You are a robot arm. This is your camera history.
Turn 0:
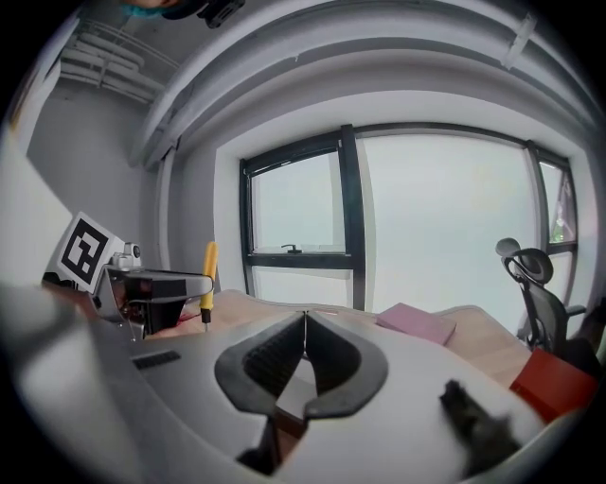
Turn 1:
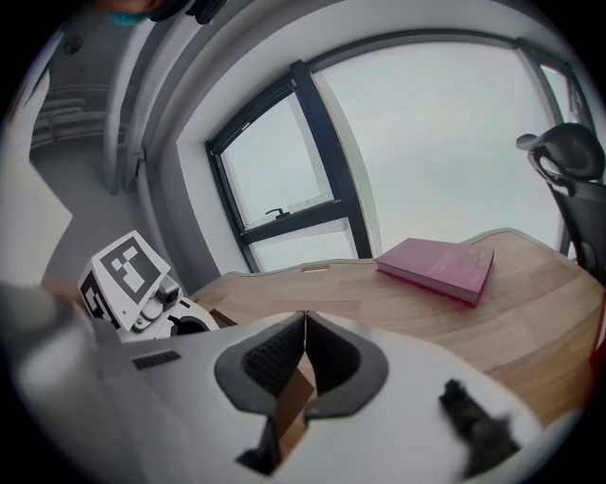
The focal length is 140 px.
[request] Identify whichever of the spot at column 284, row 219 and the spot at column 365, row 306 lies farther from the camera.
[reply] The spot at column 284, row 219
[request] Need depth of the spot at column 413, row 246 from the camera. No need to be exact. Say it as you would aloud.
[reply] Thirty-four centimetres
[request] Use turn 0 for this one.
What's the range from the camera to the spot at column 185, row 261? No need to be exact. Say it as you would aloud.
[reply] One hundred fifteen centimetres
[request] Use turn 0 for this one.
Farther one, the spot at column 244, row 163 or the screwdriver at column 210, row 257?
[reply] The spot at column 244, row 163
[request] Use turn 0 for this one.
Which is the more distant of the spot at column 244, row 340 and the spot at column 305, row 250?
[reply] The spot at column 305, row 250
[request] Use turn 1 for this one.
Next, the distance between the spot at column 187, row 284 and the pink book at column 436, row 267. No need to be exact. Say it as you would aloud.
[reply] One hundred eighty-two centimetres
